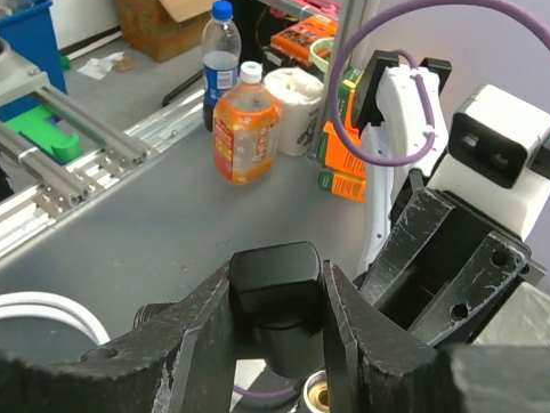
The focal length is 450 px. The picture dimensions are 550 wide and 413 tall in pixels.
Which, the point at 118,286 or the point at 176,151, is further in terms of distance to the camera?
the point at 176,151

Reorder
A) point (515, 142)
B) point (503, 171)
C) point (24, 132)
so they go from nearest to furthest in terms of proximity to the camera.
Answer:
point (515, 142), point (503, 171), point (24, 132)

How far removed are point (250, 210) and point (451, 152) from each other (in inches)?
20.37

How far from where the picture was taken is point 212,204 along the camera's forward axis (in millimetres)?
743

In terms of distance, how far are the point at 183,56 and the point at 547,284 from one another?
2.20 metres

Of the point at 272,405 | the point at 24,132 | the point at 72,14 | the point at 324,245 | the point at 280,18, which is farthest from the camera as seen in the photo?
the point at 72,14

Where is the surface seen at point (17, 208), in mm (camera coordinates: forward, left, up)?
(703, 394, -3)

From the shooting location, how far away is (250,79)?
66.6 cm

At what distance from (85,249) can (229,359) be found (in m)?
0.61

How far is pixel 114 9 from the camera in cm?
242.4

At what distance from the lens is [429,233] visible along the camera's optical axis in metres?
0.23

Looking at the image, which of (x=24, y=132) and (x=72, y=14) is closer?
(x=24, y=132)

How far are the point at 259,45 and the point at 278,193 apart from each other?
0.70 metres

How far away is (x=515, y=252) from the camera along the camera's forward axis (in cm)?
21.1

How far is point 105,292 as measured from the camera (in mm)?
620

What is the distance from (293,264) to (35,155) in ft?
2.43

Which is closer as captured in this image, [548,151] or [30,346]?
[548,151]

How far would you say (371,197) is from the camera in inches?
21.45

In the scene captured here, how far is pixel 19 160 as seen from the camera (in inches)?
29.01

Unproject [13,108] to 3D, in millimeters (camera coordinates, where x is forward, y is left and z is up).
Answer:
(834, 473, 176)

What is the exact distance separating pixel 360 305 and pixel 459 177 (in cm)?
17.0

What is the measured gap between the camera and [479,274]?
216 millimetres

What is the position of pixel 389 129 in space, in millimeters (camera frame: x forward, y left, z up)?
(491, -127, 85)
